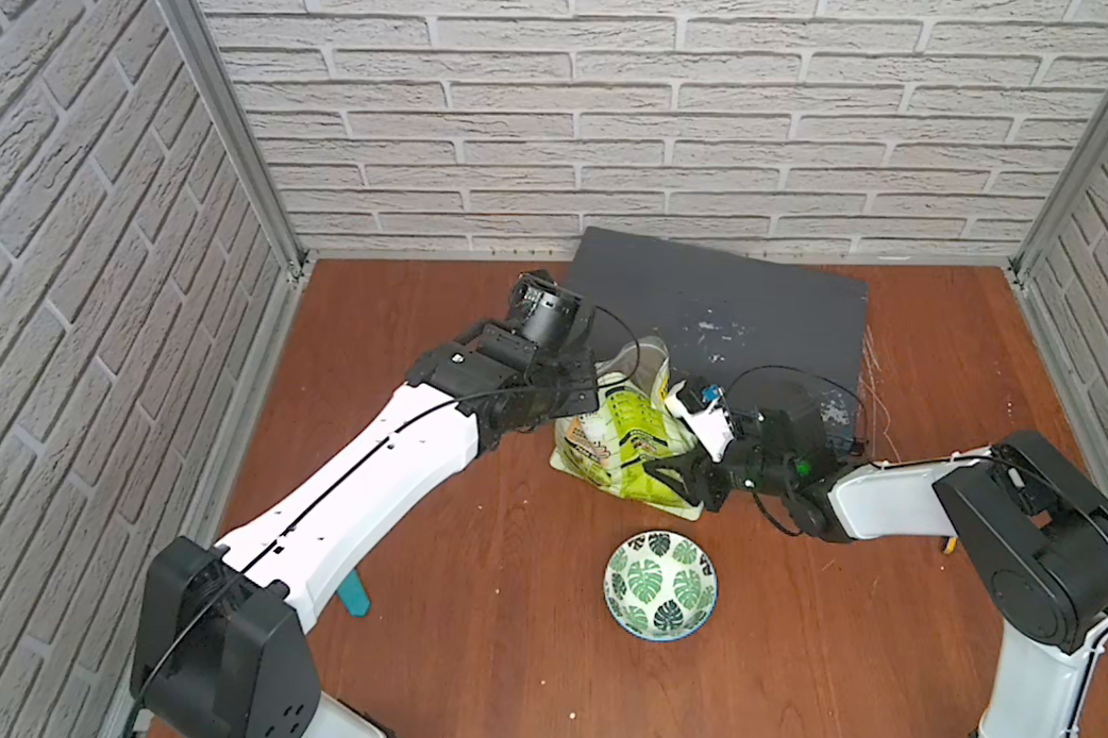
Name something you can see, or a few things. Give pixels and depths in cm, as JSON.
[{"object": "green leaf pattern bowl", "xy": [661, 586], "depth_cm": 89.0}]
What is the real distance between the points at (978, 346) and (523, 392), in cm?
80.1
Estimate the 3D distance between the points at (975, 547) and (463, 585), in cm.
58.0
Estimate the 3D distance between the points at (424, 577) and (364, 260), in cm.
55.4
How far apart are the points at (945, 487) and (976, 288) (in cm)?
76.1
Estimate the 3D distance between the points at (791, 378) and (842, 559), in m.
0.235
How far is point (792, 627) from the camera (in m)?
0.873
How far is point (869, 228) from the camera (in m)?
1.229
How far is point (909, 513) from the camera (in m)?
0.637
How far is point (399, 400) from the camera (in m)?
0.555
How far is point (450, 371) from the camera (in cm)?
58.2
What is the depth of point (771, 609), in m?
0.883
